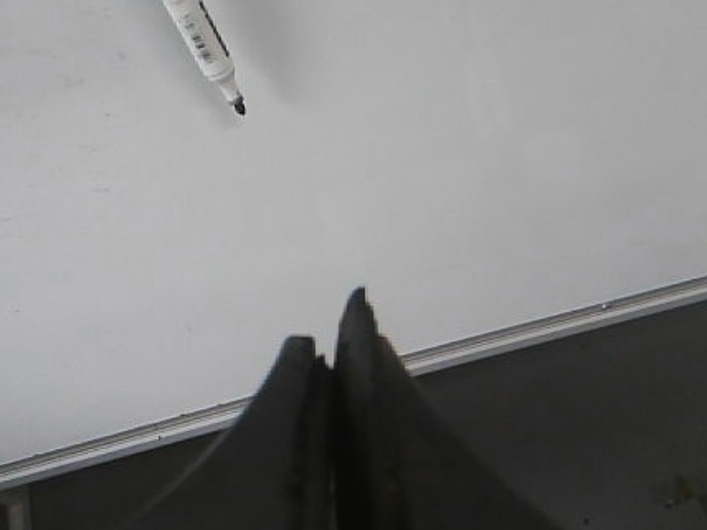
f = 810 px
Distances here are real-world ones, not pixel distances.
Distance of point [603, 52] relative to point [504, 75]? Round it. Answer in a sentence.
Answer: Measured point to point, point [504, 75] and point [603, 52] are 5 centimeters apart.
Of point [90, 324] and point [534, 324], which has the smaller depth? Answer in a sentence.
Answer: Between point [90, 324] and point [534, 324], the one that comes first in depth is point [90, 324].
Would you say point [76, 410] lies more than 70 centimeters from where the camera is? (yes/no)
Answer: no
